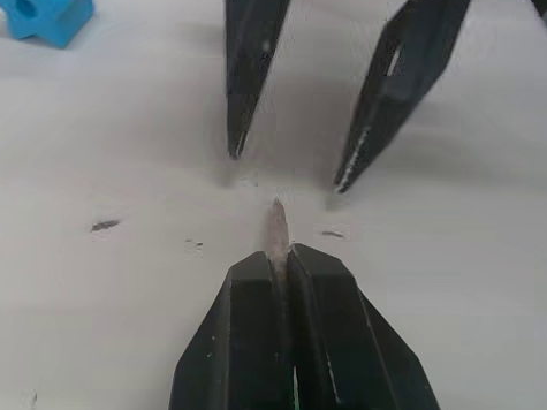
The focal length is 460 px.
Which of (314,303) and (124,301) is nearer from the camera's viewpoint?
(314,303)

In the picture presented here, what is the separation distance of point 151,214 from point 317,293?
6.3 cm

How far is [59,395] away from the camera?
90mm

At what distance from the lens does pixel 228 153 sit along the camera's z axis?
140 mm

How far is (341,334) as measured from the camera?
0.067 meters

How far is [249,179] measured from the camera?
0.134m

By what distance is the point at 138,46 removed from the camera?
0.169m

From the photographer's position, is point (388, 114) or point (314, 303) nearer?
point (314, 303)

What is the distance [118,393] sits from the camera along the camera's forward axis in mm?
92

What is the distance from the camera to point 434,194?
14.0 centimetres

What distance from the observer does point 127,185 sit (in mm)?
127

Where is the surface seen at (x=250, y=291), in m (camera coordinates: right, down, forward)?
(-0.004, 0.015, 0.076)

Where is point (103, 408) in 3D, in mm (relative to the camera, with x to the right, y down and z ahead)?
(-35, 42, 90)

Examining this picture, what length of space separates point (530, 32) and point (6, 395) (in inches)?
9.33

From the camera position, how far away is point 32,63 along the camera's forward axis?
0.156 meters

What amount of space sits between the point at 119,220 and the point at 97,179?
0.017 meters

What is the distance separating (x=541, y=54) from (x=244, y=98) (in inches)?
5.85

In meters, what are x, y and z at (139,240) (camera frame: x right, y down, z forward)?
(-0.035, 0.009, 0.116)

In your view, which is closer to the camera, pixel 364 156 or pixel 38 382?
pixel 38 382

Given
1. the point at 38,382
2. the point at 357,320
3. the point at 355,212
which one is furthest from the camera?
the point at 355,212

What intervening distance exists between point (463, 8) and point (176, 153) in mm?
86

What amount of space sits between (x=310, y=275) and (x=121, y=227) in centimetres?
6.1

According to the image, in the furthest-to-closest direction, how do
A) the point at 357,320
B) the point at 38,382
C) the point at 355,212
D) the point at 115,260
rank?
the point at 355,212 → the point at 115,260 → the point at 38,382 → the point at 357,320
